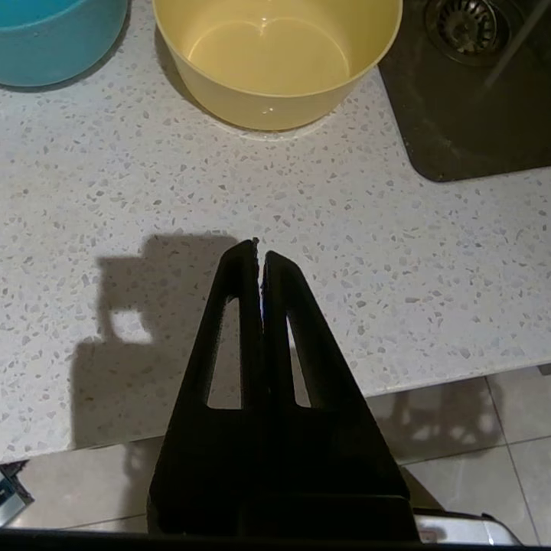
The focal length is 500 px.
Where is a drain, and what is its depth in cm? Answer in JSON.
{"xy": [468, 24], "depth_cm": 30.6}
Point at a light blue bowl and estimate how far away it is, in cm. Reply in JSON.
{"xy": [26, 43], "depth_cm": 24.2}
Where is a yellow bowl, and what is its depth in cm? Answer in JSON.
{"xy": [275, 56], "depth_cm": 29.7}
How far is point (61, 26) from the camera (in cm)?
24.1
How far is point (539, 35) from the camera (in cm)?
30.5
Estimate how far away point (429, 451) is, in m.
0.976
